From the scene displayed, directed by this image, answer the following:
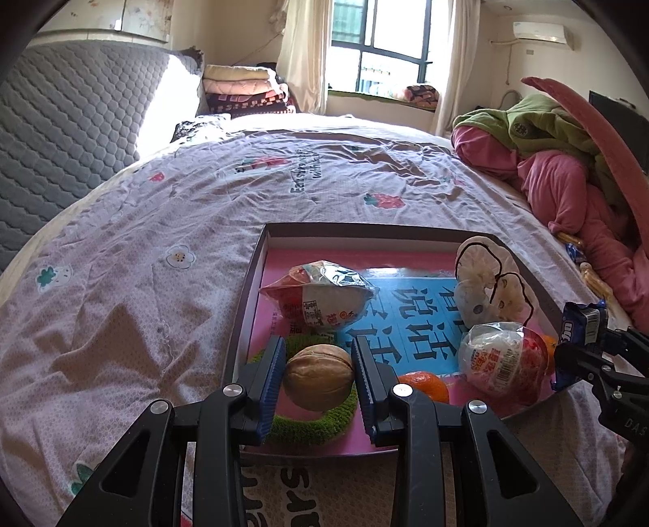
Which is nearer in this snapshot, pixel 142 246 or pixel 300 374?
pixel 300 374

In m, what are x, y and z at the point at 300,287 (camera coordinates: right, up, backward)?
(-0.013, -0.006, -0.162)

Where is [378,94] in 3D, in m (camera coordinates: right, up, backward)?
(0.782, 2.483, -2.648)

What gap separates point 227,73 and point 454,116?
2370 millimetres

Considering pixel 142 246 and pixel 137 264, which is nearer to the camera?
pixel 137 264

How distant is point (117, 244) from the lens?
0.812 ft

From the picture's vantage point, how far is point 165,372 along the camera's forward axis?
15.4 centimetres

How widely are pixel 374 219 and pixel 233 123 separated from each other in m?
0.984

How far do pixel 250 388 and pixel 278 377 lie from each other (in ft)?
0.066

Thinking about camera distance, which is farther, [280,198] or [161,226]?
[280,198]

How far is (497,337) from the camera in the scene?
0.131 metres

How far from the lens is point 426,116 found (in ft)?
7.477

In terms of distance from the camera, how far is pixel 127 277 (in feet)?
0.660

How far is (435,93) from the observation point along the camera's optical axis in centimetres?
206.8

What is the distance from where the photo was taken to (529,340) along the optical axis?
0.119 m

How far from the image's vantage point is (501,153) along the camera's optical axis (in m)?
0.642

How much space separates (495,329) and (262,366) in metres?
0.149

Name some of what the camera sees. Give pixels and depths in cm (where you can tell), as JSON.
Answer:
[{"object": "walnut", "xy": [318, 377], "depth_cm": 9.6}, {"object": "bed", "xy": [170, 211], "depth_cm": 31.2}, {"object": "green ring", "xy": [312, 426]}, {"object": "shallow tray", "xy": [243, 300], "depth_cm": 17.8}, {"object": "wrapped egg toy", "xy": [503, 365], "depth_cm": 11.9}]
